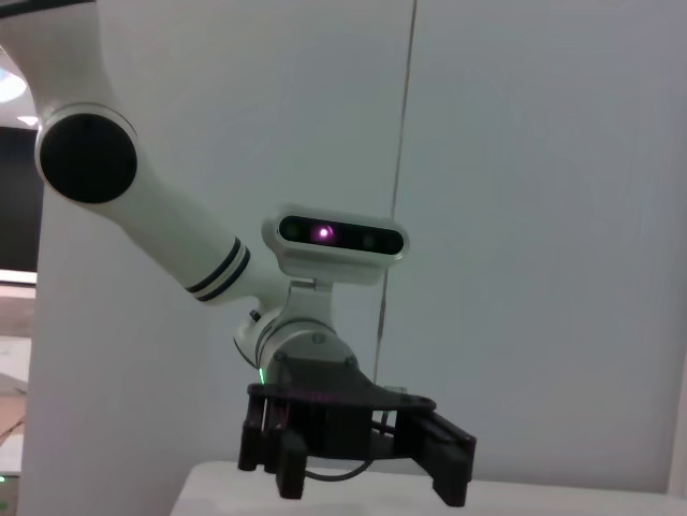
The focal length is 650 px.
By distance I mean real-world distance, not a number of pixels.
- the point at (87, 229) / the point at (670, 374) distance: 64 cm
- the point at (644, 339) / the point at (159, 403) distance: 53 cm
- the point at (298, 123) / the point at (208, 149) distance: 9 cm
